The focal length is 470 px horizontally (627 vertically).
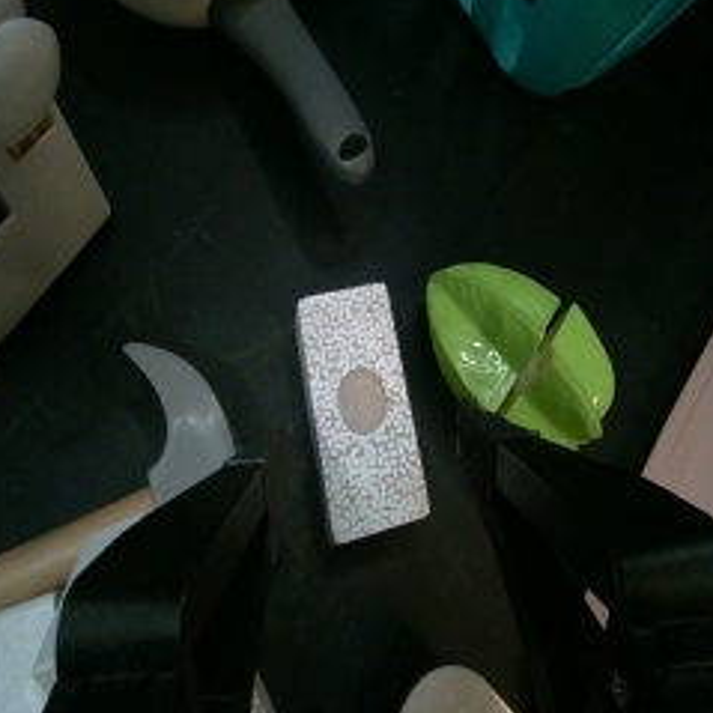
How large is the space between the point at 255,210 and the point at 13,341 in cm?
10.3

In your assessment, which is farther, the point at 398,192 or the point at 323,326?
the point at 398,192

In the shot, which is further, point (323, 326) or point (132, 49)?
point (132, 49)

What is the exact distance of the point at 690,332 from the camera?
222 millimetres

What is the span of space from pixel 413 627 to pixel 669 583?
0.124 meters

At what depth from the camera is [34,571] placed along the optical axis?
0.486ft

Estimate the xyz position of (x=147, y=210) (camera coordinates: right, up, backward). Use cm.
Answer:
(-9.0, 4.7, -20.3)

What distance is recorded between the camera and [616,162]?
0.784 ft

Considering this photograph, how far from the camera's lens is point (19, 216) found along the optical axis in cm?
15.4

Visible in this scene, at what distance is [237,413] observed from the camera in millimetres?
189

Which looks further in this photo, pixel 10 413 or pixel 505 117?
pixel 505 117

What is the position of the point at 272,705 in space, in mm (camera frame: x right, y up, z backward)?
(-30, -95, -168)

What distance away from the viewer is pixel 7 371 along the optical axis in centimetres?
18.2

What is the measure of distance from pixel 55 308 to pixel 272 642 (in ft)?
0.431

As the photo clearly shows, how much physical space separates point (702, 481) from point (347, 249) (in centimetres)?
17.7

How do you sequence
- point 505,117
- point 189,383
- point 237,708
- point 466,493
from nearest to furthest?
point 237,708 → point 189,383 → point 466,493 → point 505,117

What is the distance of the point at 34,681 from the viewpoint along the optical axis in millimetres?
129

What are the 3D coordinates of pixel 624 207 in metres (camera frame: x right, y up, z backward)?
(0.136, 0.057, -0.233)

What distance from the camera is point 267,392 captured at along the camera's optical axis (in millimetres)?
192

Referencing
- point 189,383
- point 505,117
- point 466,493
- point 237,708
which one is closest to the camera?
point 237,708

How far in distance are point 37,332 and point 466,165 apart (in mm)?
195

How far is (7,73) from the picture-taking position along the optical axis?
0.332ft

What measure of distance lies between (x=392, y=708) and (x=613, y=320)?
0.533 ft
